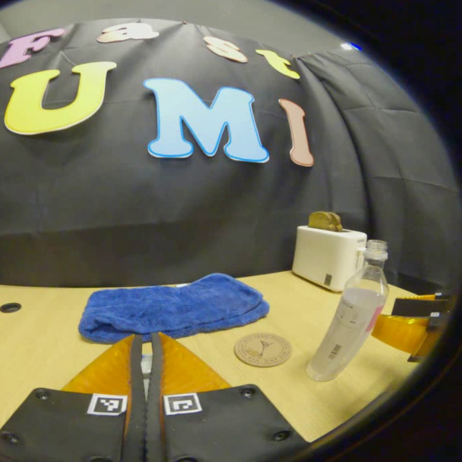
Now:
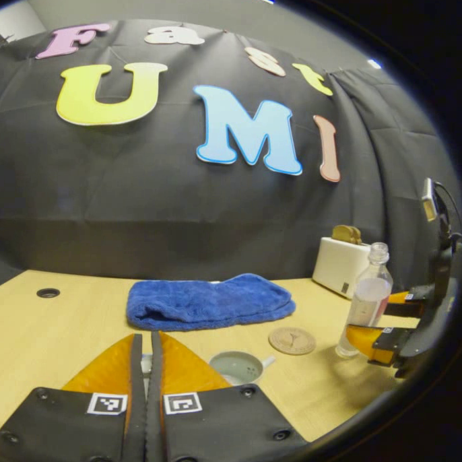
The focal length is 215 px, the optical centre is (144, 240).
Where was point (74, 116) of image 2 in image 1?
[20, 125]
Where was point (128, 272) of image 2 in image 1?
[90, 280]
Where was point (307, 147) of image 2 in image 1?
[273, 132]
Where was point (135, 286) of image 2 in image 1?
[93, 296]
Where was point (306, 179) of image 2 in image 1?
[275, 166]
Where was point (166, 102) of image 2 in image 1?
[115, 100]
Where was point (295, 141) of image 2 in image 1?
[259, 127]
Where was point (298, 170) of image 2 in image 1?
[264, 157]
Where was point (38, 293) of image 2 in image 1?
[0, 308]
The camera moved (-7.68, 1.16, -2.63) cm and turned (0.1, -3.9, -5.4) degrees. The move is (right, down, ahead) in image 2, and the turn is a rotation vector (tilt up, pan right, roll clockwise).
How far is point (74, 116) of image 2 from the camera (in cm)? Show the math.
Match in image 1: (20, 125)
Lens distortion: too large to triangulate
Depth ≈ 50.9 cm
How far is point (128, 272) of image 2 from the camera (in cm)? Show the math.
Match in image 1: (90, 280)
Lens distortion: too large to triangulate
Depth ≈ 62.2 cm
